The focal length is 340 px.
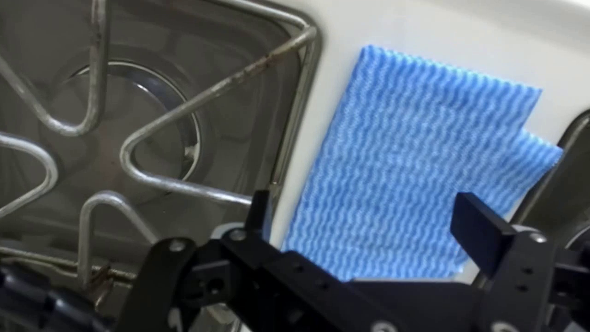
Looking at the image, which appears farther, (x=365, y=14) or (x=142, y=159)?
(x=142, y=159)

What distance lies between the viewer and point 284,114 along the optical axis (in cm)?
22.4

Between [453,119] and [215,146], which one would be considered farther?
[215,146]

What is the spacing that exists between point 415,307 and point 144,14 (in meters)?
0.210

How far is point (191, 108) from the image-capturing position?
178 mm

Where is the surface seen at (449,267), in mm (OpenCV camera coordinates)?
(115, 75, 254)

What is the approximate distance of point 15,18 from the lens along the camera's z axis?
20.5 centimetres

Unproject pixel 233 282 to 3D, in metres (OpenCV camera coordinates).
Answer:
(-0.022, 0.040, 0.116)

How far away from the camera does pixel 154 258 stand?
0.331ft

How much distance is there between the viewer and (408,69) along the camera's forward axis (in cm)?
19.3

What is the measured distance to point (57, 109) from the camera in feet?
0.683

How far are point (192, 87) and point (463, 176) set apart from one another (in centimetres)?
18.6

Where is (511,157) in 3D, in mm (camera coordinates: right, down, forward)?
(138, -7, 217)

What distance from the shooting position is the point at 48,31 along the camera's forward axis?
0.684 feet

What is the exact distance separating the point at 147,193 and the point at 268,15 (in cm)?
14.2

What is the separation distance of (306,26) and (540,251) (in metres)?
0.153

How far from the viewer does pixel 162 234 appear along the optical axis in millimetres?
274

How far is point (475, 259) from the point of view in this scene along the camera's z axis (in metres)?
0.141

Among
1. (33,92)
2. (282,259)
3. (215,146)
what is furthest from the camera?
(215,146)

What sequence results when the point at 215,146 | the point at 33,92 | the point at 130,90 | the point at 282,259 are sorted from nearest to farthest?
the point at 282,259 → the point at 33,92 → the point at 130,90 → the point at 215,146

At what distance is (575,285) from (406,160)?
4.62 inches

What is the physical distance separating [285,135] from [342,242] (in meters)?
0.088

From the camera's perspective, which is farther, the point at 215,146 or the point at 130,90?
the point at 215,146
